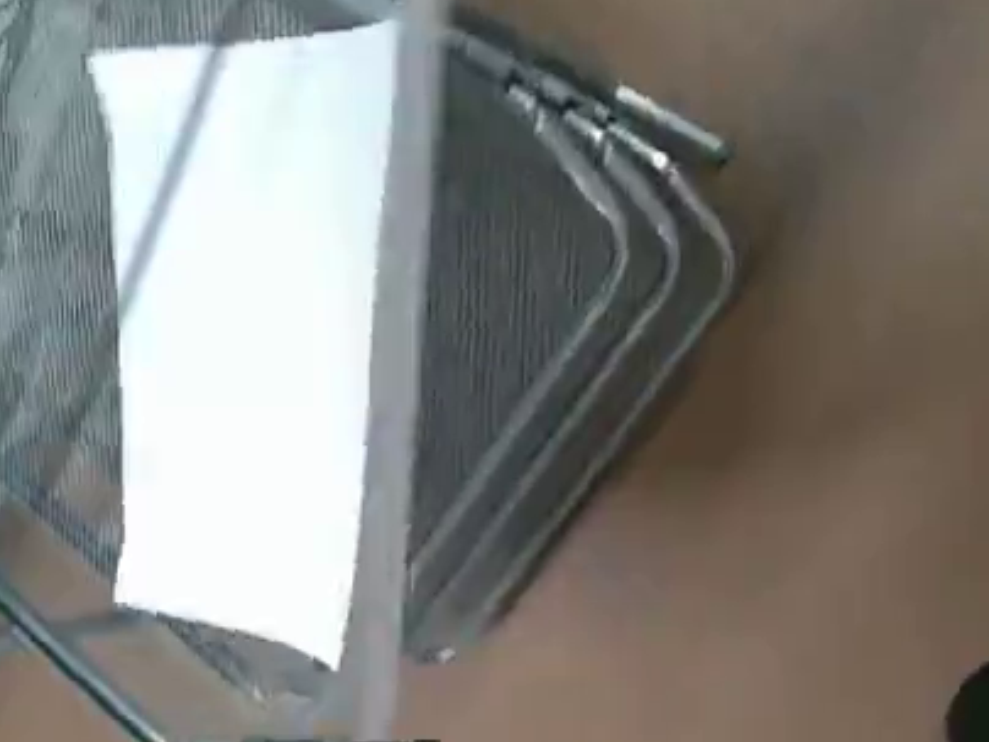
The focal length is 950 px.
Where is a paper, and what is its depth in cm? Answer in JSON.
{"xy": [248, 312], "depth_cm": 33.7}
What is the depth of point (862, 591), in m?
0.42
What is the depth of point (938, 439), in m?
0.40
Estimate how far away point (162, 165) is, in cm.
33.8
